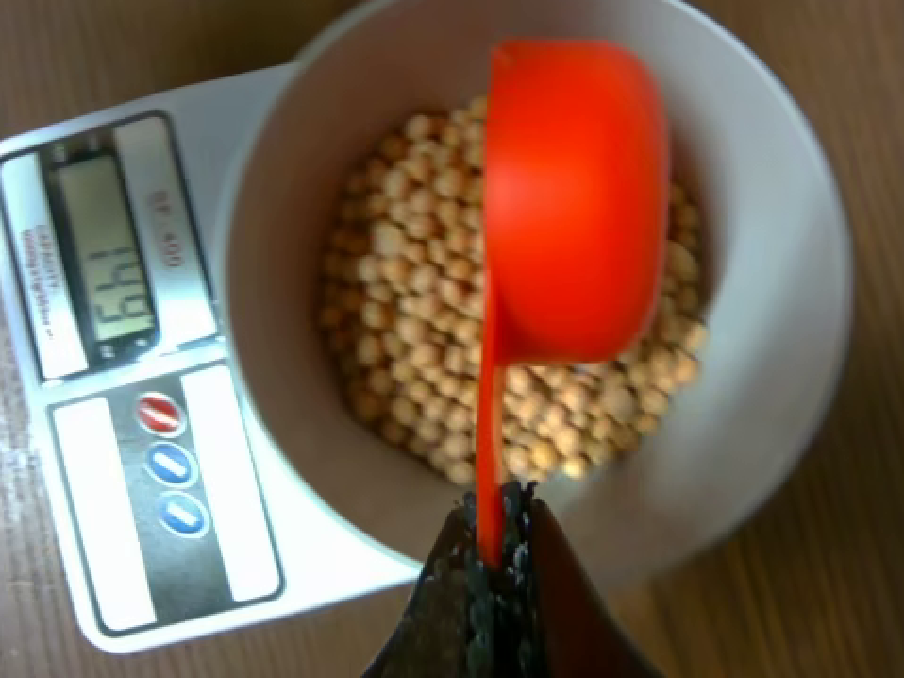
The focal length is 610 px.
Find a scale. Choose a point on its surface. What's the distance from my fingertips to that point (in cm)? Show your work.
Where the fingertips would meet: at (479, 559), depth ≈ 9.5 cm
Scale: at (208, 548), depth ≈ 17.0 cm
Ahead = object depth − fingertip depth = 17.0 − 9.5 = 7.5 cm
Right of the fingertips ≈ -7.6 cm
Down from the fingertips ≈ 2.5 cm
Straight-line distance = √(ahead² + right² + down²) = √(7.5² + (-7.6)² + 2.5²) = 11.0 cm
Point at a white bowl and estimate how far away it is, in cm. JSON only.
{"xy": [397, 61], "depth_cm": 12.6}
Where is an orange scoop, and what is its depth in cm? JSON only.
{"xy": [576, 167], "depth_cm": 10.6}
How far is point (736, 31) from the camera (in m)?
0.210
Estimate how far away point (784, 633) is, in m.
0.200
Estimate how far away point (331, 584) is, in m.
0.170
